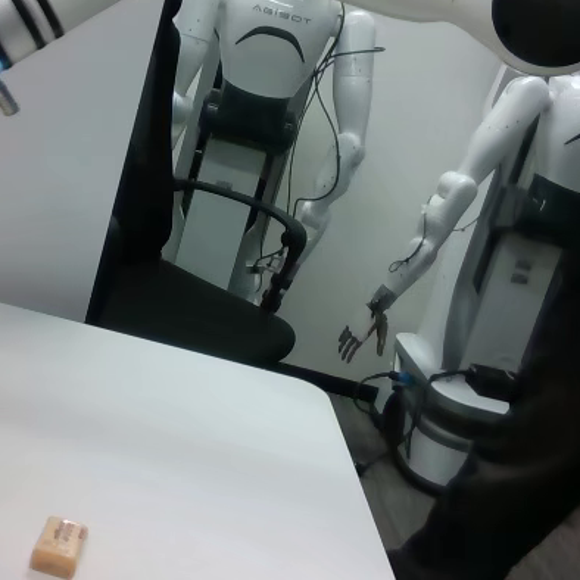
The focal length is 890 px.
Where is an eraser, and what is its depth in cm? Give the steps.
Pixel: (58, 545)
Opposite edges: (38, 541), (80, 553)
Size in pixels = √((80 - 38)² + (553 - 541)²) = 44 px
Physical size ≈ 2.2 cm
Depth = focal length × physical size / size in pixels = 890 × 2.2 / 44 = 44.5 cm
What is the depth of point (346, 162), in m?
2.314
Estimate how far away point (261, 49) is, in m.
2.318
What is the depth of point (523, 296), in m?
2.630
